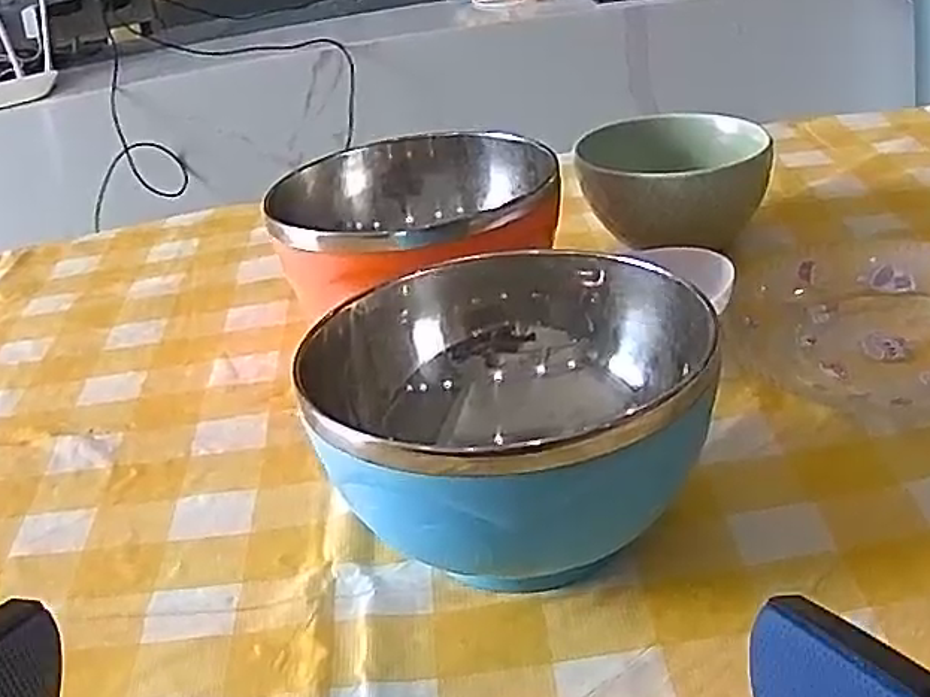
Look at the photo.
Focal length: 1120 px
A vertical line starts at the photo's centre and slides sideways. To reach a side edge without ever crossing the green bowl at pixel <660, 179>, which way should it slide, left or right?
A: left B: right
A
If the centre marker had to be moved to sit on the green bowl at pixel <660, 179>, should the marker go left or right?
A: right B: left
A
